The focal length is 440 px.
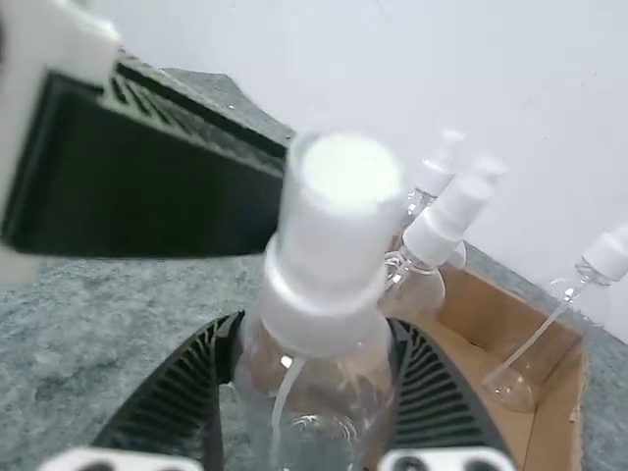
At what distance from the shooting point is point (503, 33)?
14.69 inches

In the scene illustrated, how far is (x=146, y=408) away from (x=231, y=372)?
31mm

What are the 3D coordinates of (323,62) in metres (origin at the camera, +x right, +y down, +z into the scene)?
(0.001, -0.197, 0.500)

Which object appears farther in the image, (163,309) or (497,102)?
(497,102)

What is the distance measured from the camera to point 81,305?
24.7 centimetres

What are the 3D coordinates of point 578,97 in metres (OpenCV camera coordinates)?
(0.203, -0.110, 0.353)

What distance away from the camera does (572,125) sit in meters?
0.359

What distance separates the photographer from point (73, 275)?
0.861ft

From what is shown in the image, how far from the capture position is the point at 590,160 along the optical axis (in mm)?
359

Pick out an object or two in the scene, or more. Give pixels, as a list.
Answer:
- bottle (334,255)

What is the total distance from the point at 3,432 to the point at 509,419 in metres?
0.256

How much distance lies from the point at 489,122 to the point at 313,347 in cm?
36.2

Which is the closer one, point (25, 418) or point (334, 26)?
point (25, 418)

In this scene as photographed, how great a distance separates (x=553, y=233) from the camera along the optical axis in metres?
0.389

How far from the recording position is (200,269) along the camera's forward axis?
0.290 metres

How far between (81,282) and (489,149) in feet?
1.133

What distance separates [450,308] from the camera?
0.996ft
